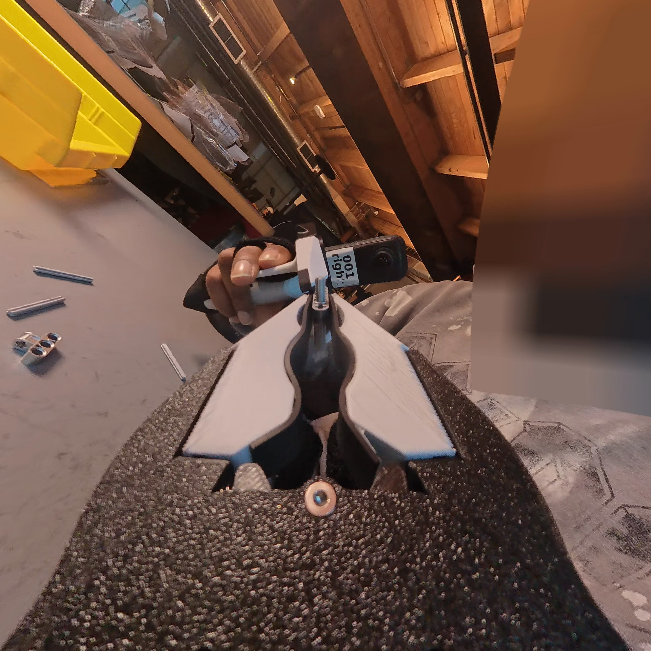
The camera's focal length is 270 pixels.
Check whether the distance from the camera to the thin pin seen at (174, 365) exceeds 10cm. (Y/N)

Y

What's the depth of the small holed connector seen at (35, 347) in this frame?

15.1cm

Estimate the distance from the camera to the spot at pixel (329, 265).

29.3cm

